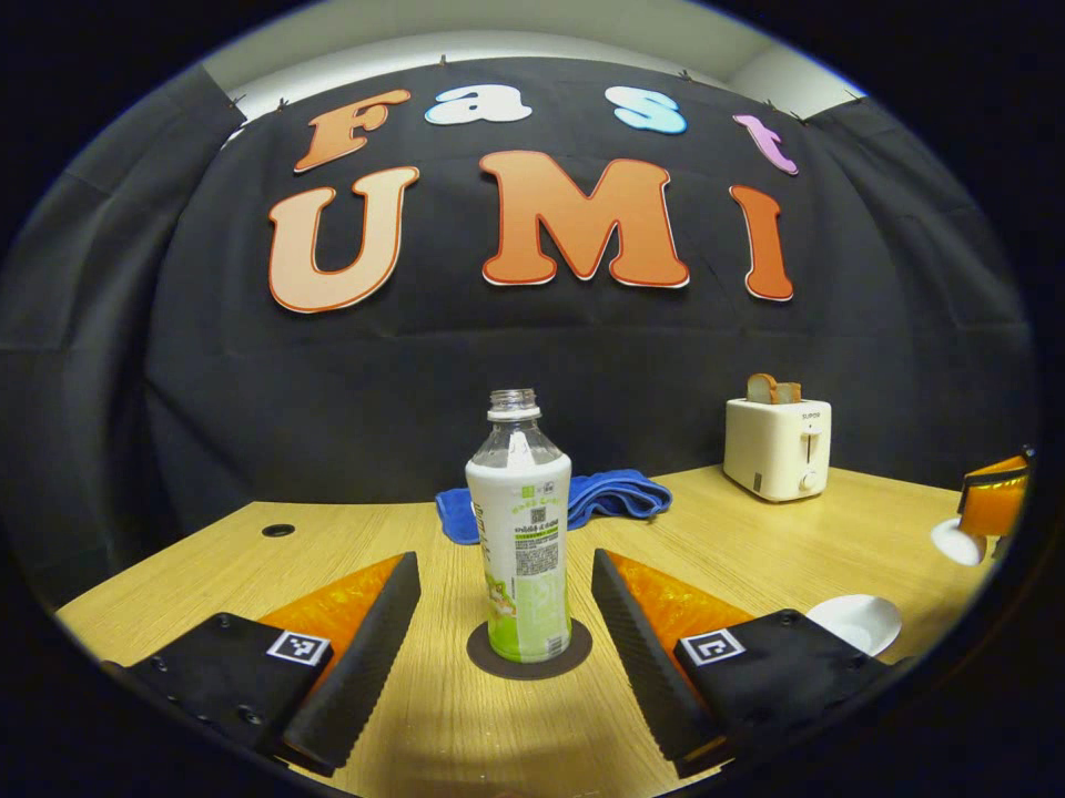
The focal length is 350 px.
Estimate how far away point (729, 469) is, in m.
0.547
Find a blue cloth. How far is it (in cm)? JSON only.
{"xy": [620, 491], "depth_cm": 45.1}
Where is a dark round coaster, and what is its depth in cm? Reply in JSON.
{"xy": [492, 663], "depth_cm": 18.1}
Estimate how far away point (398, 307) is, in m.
0.513
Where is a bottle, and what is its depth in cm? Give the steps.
Pixel: (517, 469)
Opposite edges: (477, 525), (566, 525)
Size in pixels = 566 - 477 = 89 px
True size ~ 4.4 cm
Depth = focal length * true size / size in pixels = 350 * 4.4 / 89 = 17.3 cm
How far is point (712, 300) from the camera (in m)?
0.546
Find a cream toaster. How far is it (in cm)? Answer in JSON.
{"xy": [778, 433], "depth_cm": 39.5}
